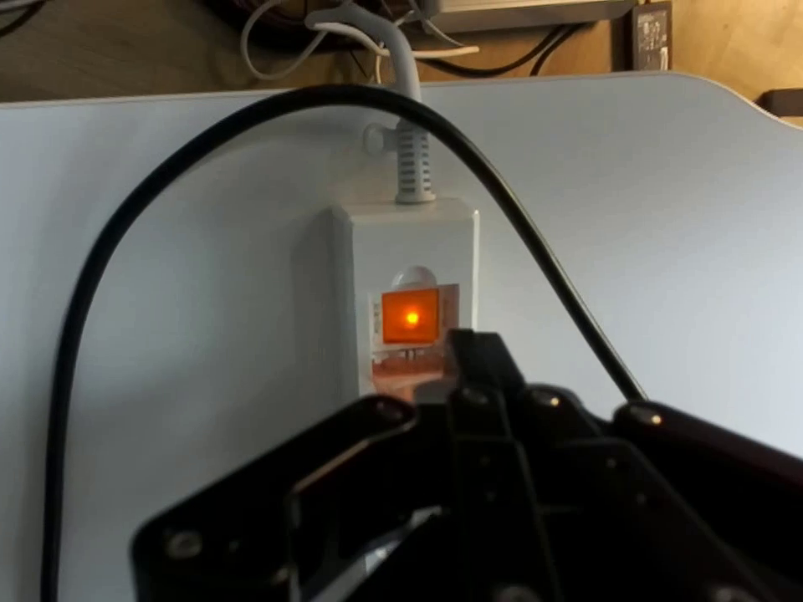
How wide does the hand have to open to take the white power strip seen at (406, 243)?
5.0cm
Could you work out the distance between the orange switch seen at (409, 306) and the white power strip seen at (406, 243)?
2.3cm
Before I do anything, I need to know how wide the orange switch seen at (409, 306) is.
2.0cm
